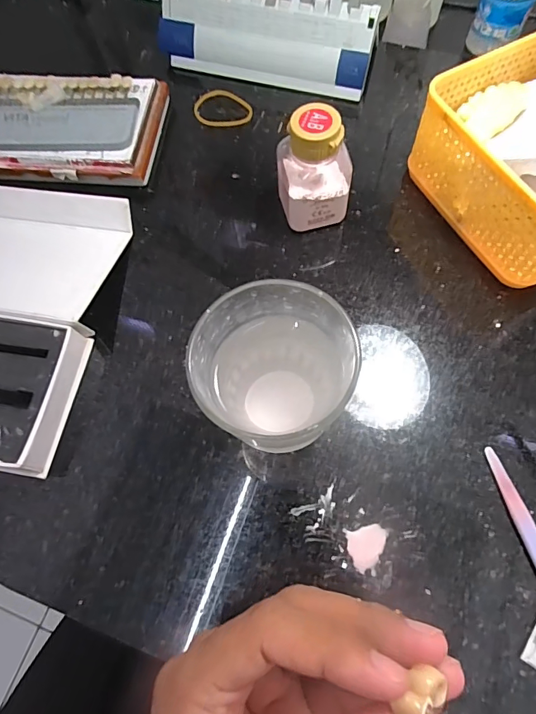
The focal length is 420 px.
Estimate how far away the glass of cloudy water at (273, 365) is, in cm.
20.9
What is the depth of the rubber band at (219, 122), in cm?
34.2
